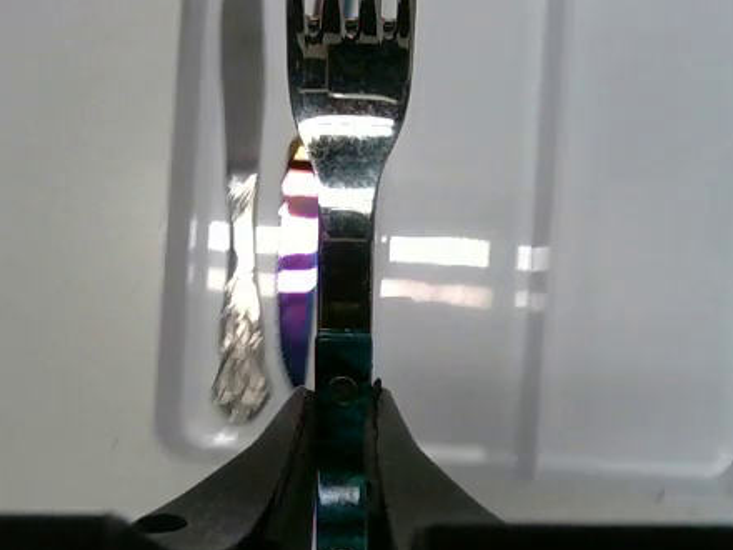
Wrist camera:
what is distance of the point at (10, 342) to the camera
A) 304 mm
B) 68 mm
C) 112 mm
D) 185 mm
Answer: A
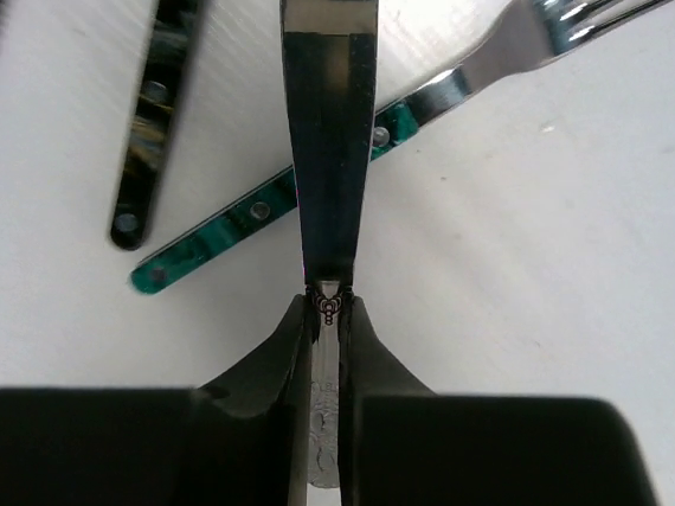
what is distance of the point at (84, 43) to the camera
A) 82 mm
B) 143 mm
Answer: B
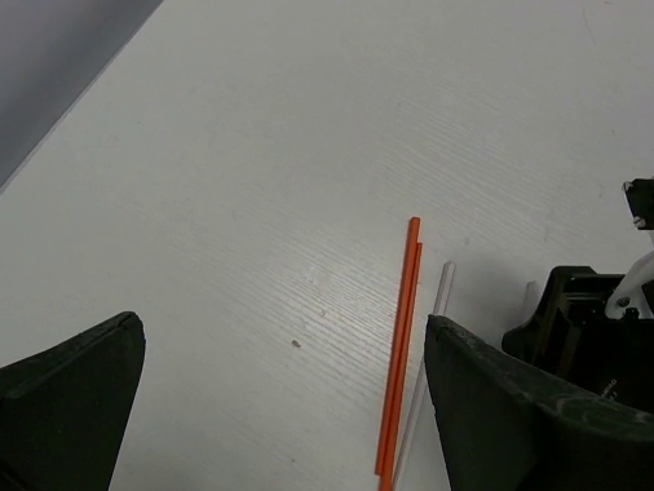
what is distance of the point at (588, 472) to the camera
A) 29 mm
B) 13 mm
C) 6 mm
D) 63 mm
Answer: D
